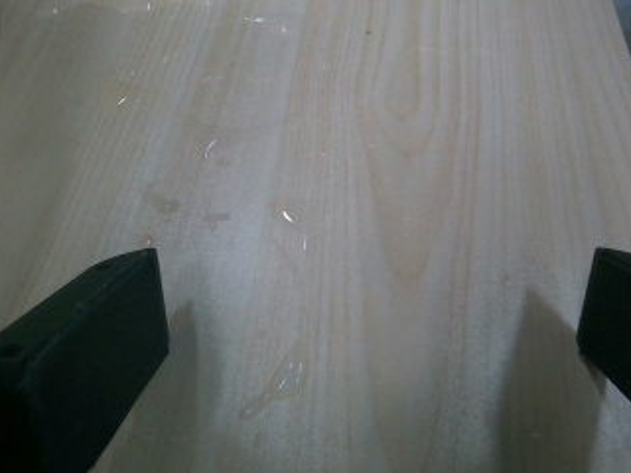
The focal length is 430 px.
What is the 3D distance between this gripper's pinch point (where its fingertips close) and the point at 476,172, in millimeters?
42

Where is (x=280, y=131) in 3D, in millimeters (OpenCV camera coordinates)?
(-10, -31, 127)

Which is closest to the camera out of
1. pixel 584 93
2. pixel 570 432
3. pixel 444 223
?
pixel 570 432

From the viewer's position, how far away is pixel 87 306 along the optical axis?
6.6cm

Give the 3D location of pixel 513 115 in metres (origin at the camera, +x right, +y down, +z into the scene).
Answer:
(0.061, -0.037, 0.129)

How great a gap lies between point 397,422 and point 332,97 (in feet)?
0.307

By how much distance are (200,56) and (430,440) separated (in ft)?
0.428

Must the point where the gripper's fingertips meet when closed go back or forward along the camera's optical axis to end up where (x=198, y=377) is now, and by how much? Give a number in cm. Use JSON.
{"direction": "back", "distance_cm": 1.7}

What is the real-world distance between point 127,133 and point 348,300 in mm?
81

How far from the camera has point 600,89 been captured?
0.134m

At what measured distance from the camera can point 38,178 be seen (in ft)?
0.394

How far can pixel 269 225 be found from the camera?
0.113m

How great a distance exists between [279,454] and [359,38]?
0.128 meters

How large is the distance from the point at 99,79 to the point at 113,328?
9.8 cm

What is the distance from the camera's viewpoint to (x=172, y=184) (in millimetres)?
119

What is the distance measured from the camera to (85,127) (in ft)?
0.420

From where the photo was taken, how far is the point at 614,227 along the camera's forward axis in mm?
112

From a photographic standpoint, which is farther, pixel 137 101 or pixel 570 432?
pixel 137 101

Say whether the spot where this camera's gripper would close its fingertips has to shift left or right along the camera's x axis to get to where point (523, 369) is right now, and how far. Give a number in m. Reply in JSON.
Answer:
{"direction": "right", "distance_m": 0.034}

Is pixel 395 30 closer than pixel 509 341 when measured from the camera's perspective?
No

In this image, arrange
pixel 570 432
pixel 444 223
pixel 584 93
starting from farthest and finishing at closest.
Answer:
pixel 584 93 → pixel 444 223 → pixel 570 432

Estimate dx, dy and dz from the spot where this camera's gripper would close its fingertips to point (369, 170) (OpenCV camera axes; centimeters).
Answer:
(0.2, -2.6, 0.7)

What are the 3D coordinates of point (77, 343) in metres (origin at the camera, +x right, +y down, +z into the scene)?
(-0.035, 0.016, 0.064)

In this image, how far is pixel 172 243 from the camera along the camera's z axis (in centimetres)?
11.1

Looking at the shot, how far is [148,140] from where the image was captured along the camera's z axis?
0.126 m

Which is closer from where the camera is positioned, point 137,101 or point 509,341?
point 509,341

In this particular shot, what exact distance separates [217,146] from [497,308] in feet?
0.286
